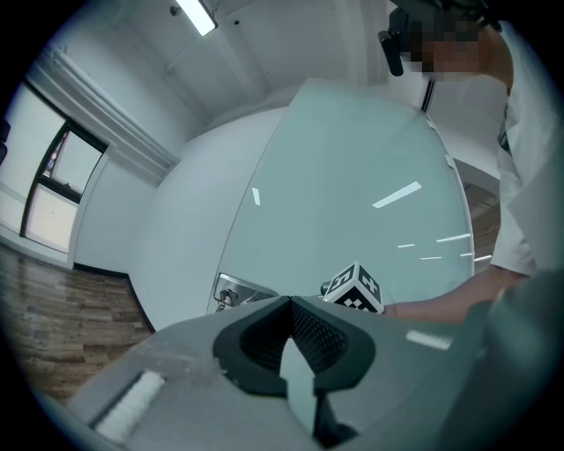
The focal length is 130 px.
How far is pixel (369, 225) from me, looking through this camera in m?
About 0.40 m.
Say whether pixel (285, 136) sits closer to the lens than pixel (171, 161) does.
Yes.
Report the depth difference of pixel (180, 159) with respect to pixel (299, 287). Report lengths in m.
About 1.03 m.
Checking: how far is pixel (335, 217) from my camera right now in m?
About 0.45 m.
